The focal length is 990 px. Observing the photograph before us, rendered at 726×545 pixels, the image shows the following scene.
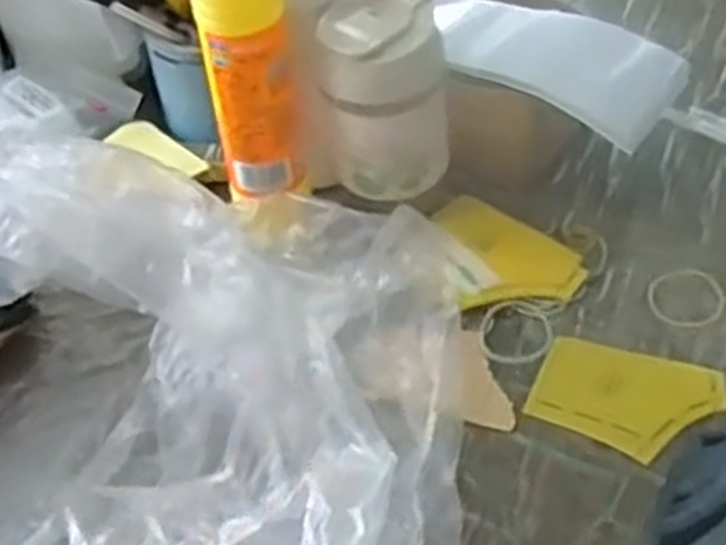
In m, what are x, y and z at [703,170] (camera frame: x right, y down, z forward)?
(0.250, -0.075, 0.712)

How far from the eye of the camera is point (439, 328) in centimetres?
54.3

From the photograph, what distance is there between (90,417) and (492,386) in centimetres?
23.7

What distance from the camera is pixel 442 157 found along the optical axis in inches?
26.06

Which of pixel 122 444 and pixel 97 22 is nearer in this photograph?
pixel 122 444

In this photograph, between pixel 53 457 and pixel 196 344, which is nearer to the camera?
pixel 196 344

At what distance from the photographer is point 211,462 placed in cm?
55.4

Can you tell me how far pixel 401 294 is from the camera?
55.2cm

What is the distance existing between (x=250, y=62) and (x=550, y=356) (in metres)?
0.254

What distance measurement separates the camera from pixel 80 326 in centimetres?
65.9

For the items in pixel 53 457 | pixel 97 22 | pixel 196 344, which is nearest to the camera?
pixel 196 344

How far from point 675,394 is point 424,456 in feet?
0.546

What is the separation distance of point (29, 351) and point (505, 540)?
12.50 inches

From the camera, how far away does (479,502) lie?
54.5 cm

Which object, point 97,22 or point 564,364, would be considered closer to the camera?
point 564,364

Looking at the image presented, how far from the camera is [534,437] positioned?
22.48 inches

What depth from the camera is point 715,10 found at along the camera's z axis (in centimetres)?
84.6

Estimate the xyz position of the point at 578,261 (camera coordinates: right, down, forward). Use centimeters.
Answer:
(14.4, -0.8, 65.7)

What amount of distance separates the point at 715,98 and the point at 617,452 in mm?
340

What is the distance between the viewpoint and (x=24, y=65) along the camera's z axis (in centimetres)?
80.1

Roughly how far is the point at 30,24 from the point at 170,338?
35.0cm

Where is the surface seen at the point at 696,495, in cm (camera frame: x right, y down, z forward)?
(16.9, 11.2, 50.8)

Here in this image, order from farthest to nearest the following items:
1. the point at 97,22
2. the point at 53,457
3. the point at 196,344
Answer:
the point at 97,22 > the point at 53,457 > the point at 196,344
